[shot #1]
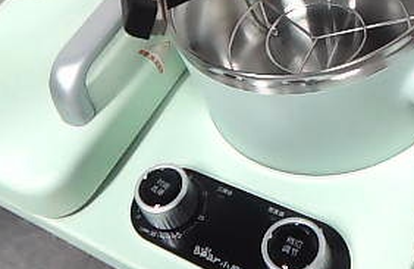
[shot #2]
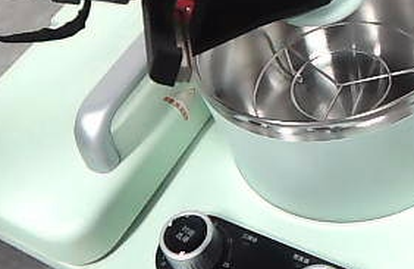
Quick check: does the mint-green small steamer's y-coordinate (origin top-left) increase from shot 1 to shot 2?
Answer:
yes
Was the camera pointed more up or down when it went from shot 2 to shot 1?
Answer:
down
